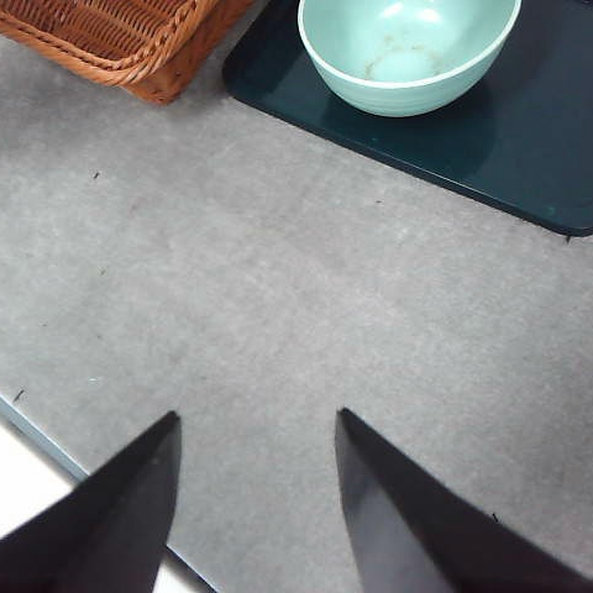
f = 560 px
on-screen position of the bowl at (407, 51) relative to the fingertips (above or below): above
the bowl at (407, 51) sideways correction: 3.9 inches to the right
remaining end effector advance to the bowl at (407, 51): 11.5 inches
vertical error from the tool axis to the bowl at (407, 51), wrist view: 3.5 inches up
